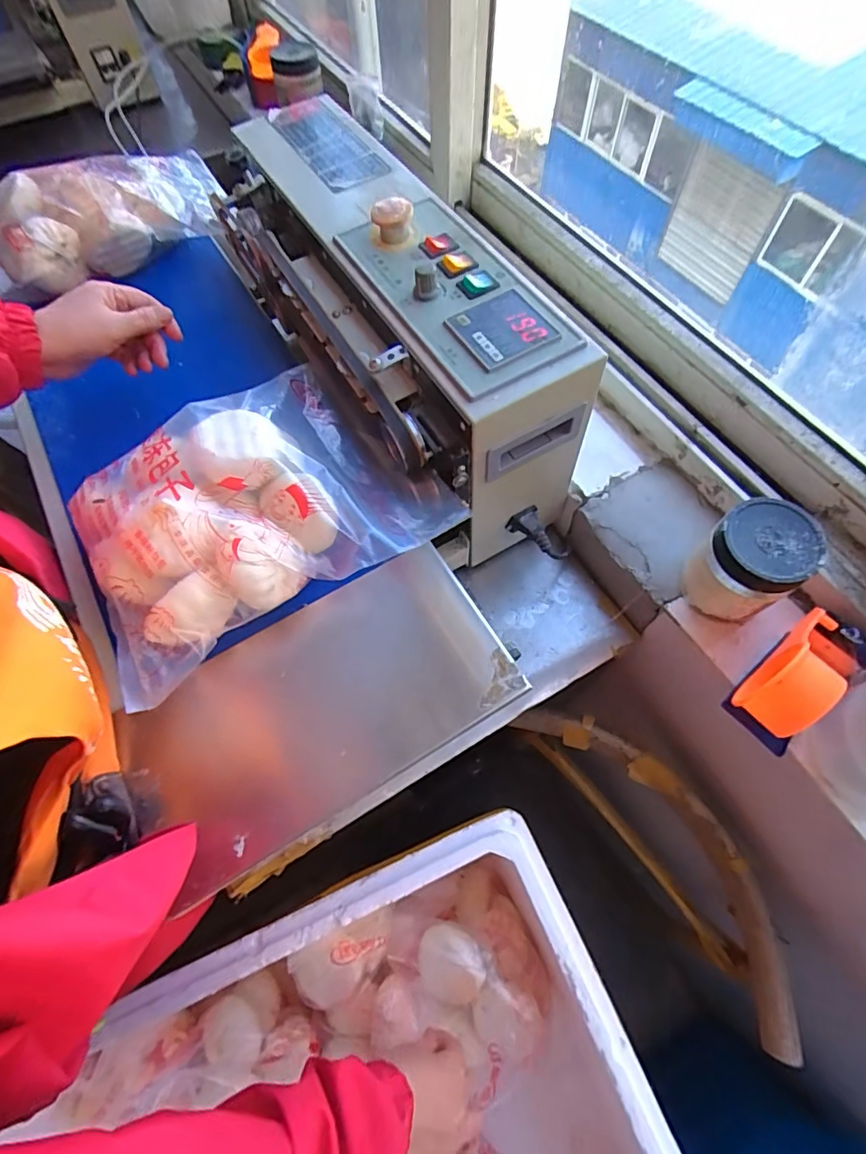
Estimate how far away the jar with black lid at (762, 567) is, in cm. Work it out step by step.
Endpoints: (690, 606), (809, 514)
Real size ≈ 14.0 cm
Size in the image = √((809 − 690)² + (606 − 514)²) = 150 px
Focal length ≈ 510 px
Distance = focal length × real size / size in the image = 510 × 14.0 / 150 = 47.6 cm
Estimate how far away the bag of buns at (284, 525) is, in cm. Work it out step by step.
Endpoints: (124, 708), (465, 504)
Real size ≈ 32.9 cm
Size in the image = √((465 − 124)² + (708 − 504)²) = 397 px
Distance = focal length × real size / size in the image = 510 × 32.9 / 397 = 42.3 cm
